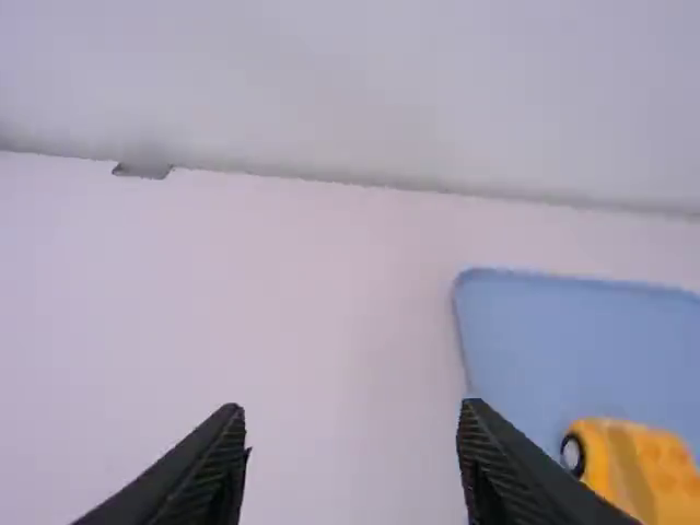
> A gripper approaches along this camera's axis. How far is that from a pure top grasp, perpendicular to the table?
49°
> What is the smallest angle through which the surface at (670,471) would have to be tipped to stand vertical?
82°
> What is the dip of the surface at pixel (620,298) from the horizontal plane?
1°
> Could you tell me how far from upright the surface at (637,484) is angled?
14°
